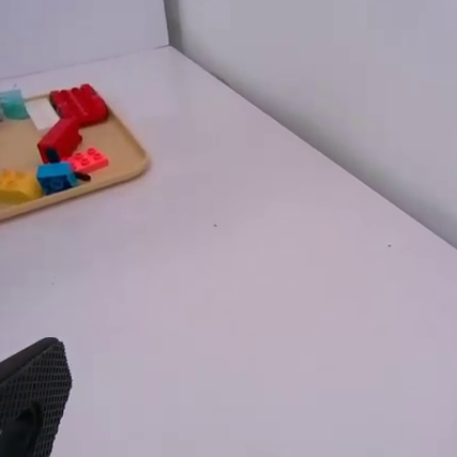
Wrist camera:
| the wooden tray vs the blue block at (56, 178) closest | the blue block |
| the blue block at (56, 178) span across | 1.4 inches |
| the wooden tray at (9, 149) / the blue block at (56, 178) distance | 5.7 inches |
